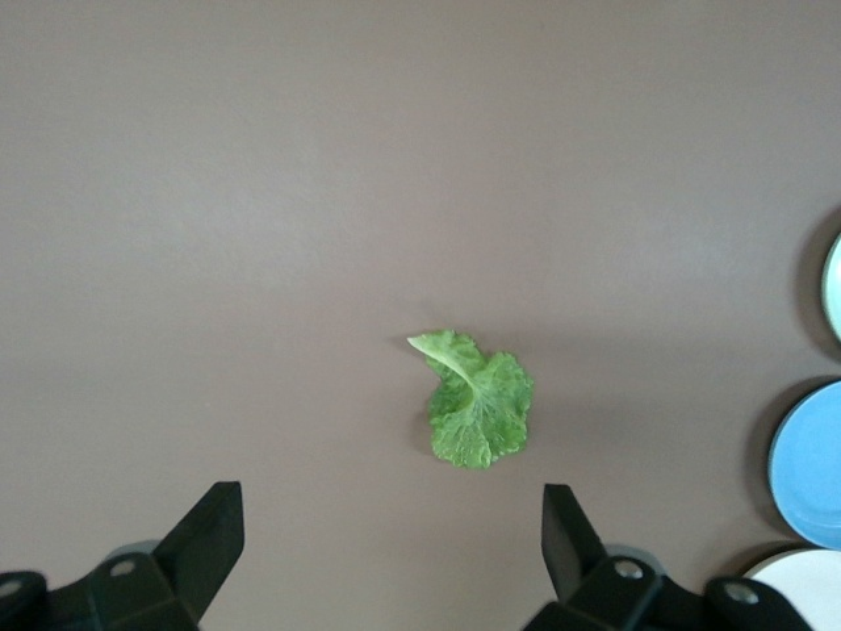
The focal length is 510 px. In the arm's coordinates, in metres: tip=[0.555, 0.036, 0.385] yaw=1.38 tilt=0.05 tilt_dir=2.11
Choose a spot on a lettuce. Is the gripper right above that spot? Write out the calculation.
Lettuce: pixel (476, 401)
Going straight down, the gripper lands at: (402, 359)
Error right in the picture ≈ 0.077 m
Error up in the picture ≈ -0.044 m
Picture right, in the arm's axes = (cos(yaw), sin(yaw)) = (cos(1.38), sin(1.38)) = (0.190, 0.982)
Picture up, in the arm's axes = (-sin(yaw), cos(yaw)) = (-0.982, 0.190)
Move = error right × picture right + error up × picture up = 0.077 × (0.190, 0.982) + (-0.044) × (-0.982, 0.190) = (0.058, 0.067) m
New position = tip + move = (0.555, 0.036) + (0.058, 0.067) = (0.613, 0.103) m
Distance to move = √(0.058² + 0.067²) = 0.089 m
Lined up (within 0.02 m)? 0.089 ≥ 0.02, so no
